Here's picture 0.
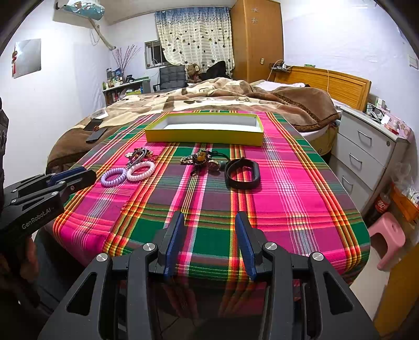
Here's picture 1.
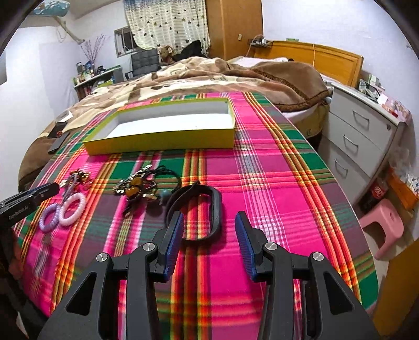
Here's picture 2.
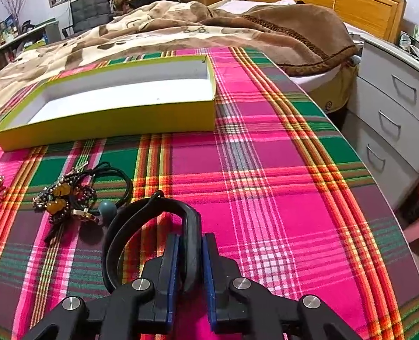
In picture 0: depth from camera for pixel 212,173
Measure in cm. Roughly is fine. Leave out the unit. 26
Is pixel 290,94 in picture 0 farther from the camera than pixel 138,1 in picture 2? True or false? False.
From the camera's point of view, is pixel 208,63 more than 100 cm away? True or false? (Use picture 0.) True.
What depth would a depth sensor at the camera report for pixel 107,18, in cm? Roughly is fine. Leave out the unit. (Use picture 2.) 183
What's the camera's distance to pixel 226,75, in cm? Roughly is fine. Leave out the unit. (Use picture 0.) 238
